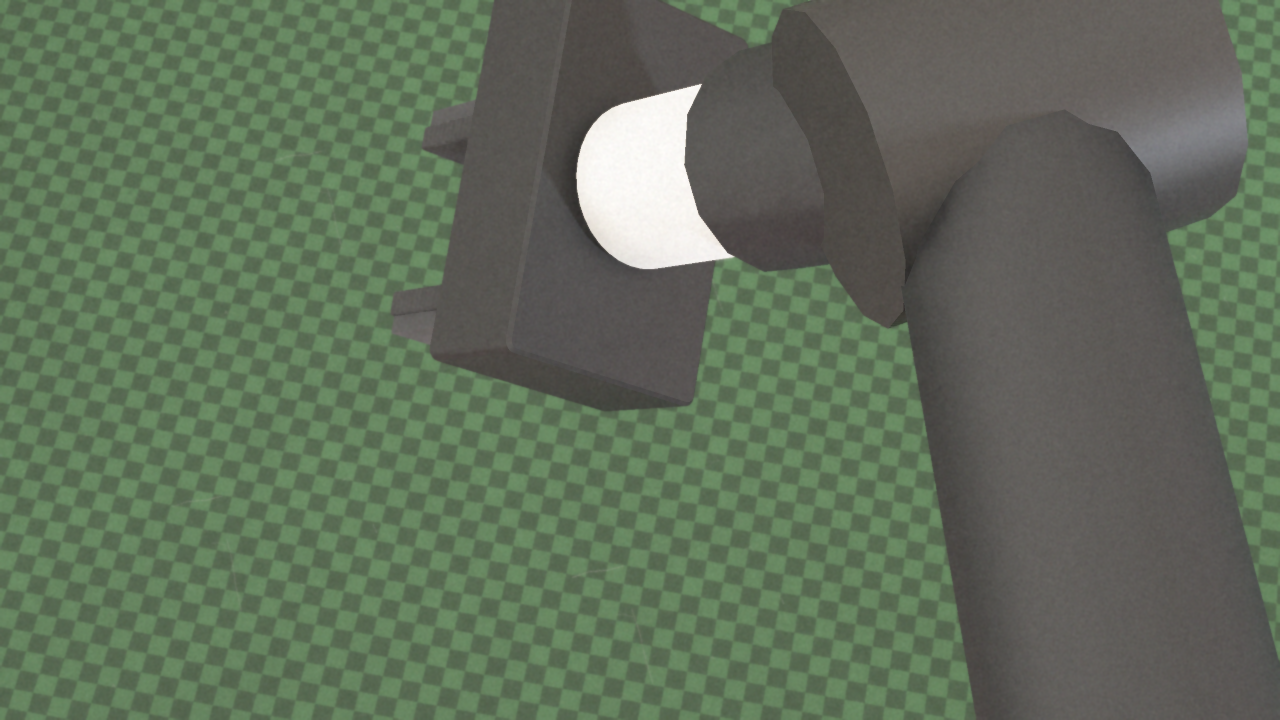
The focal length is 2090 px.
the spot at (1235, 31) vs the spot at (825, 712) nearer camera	The spot at (825, 712)
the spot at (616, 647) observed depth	165 cm
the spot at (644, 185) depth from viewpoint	49 cm
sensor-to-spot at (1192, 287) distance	179 cm
